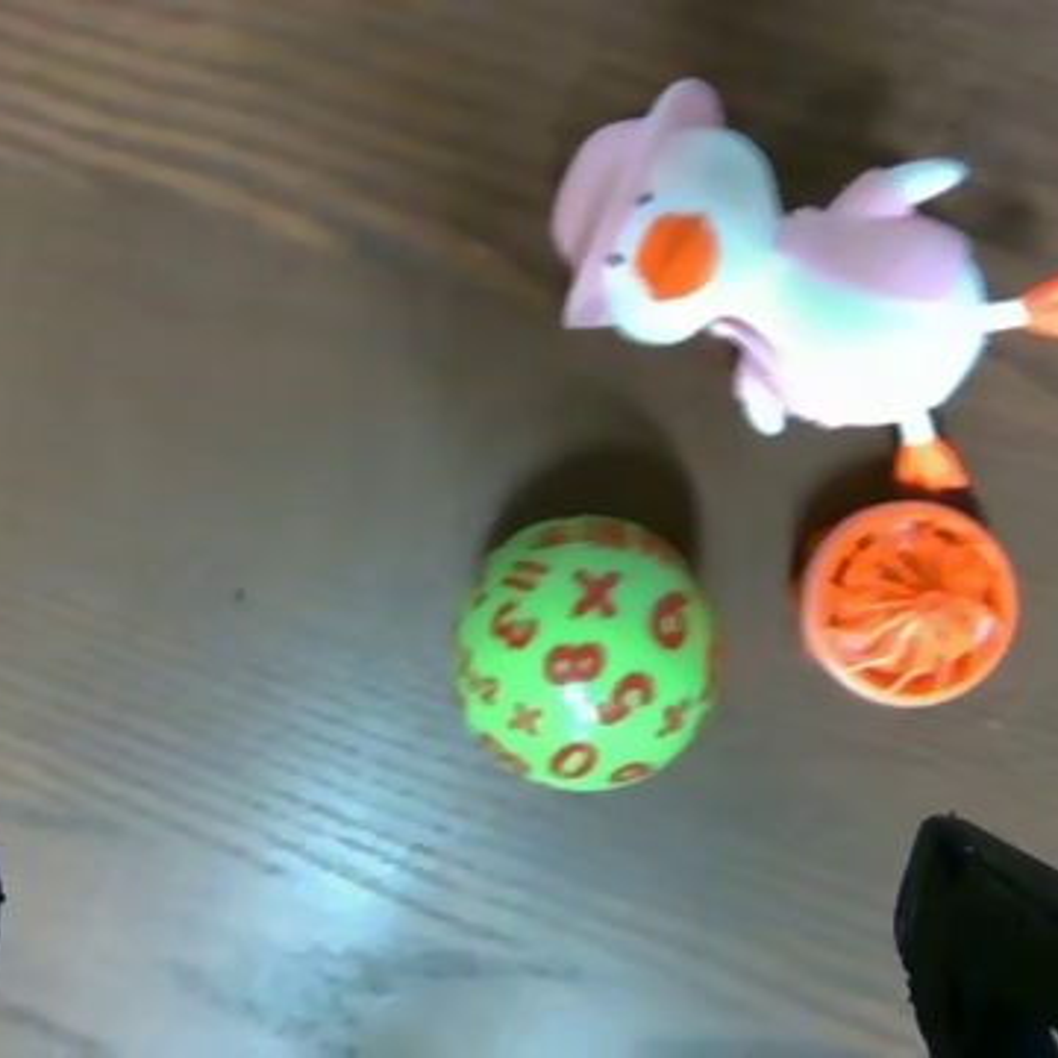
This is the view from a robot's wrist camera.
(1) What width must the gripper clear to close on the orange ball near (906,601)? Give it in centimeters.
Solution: Looks like 5.1 centimeters.
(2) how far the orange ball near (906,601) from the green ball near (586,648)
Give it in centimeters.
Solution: roughly 9.1 centimeters
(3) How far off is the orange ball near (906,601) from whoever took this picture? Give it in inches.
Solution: I'd estimate 9.3 inches.
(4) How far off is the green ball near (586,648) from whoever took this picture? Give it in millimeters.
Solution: Around 206 millimeters.
